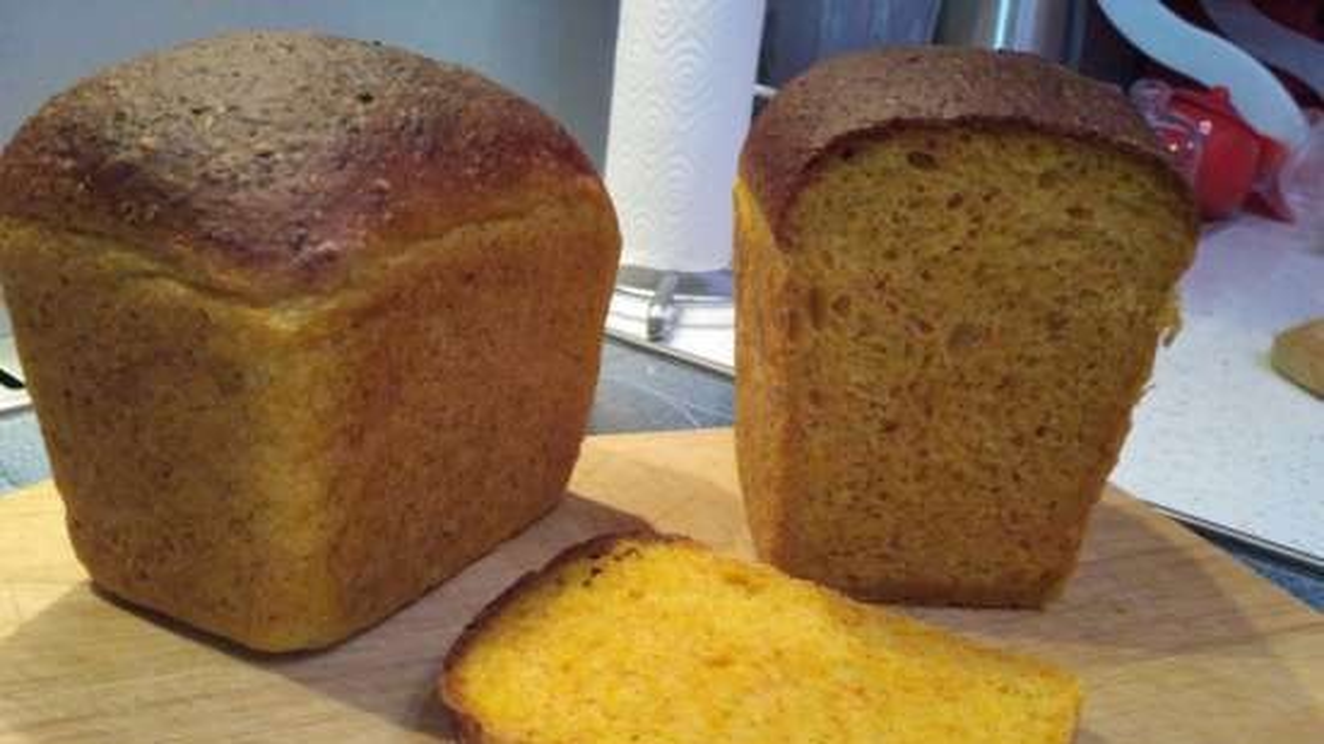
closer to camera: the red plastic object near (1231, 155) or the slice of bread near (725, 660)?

the slice of bread

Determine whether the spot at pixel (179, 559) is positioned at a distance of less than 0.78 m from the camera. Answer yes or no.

yes

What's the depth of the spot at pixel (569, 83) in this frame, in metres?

0.686 m

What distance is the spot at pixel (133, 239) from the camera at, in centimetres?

40.3 cm

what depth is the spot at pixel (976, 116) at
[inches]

17.0 in

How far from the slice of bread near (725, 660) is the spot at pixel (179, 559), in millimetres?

116 mm

